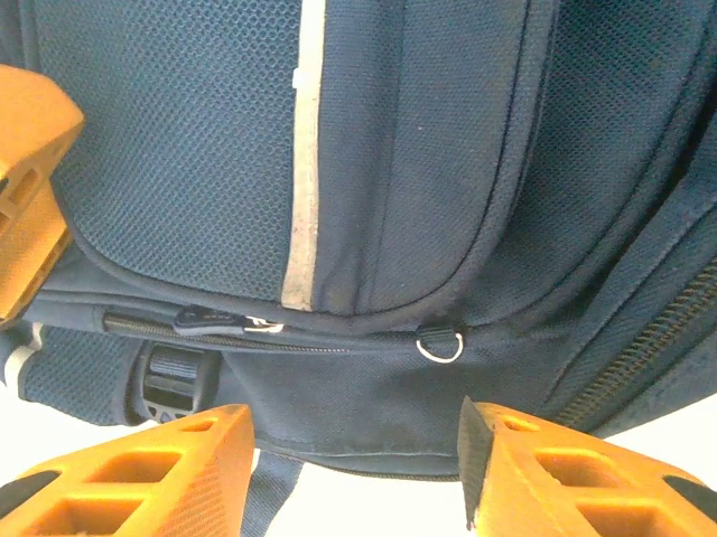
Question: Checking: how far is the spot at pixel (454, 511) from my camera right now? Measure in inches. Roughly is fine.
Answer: Roughly 7 inches.

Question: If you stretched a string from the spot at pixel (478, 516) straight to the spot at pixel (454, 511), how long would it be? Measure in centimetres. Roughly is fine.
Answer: I'd say 10 centimetres.

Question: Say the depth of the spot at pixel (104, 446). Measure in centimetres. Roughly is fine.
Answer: It's 7 centimetres away.

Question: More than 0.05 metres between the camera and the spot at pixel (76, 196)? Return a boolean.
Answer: True

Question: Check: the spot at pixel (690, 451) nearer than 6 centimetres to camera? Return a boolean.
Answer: False

